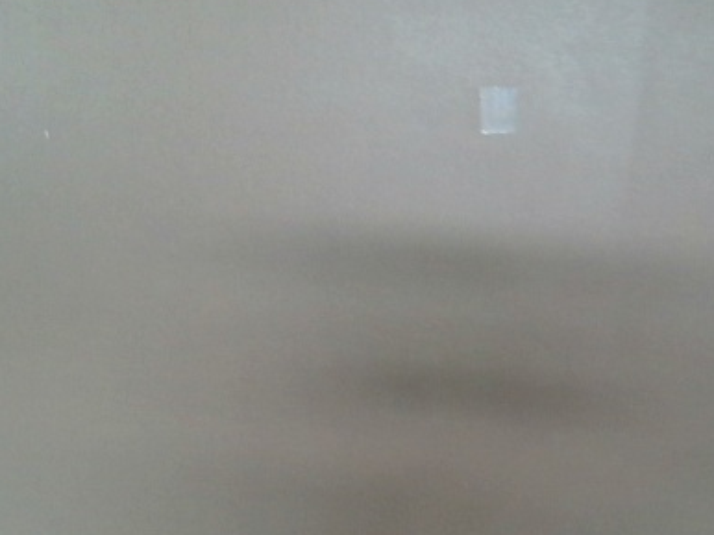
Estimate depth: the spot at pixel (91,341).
about 57.3 centimetres
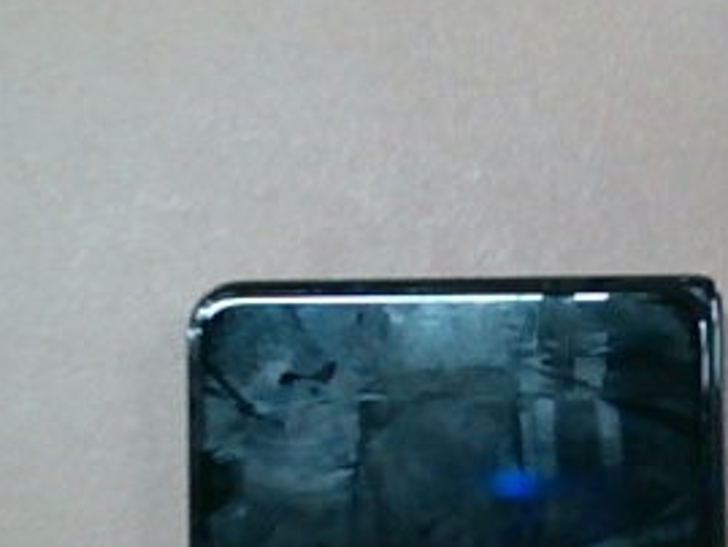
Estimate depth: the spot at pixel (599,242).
about 15.3 centimetres
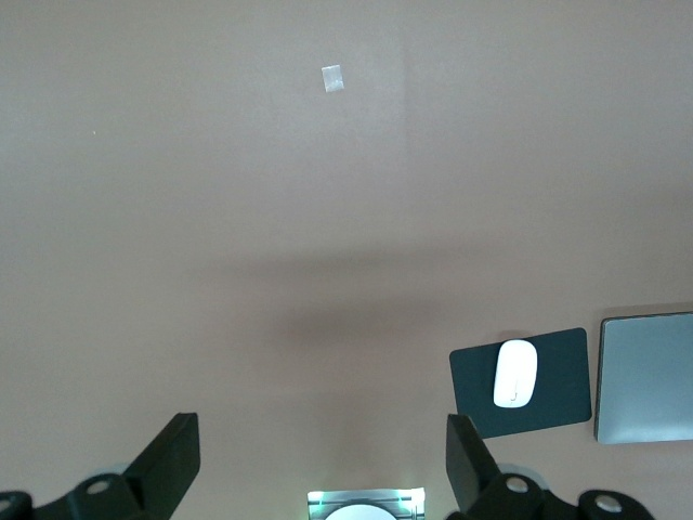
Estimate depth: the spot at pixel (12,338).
about 63.1 centimetres
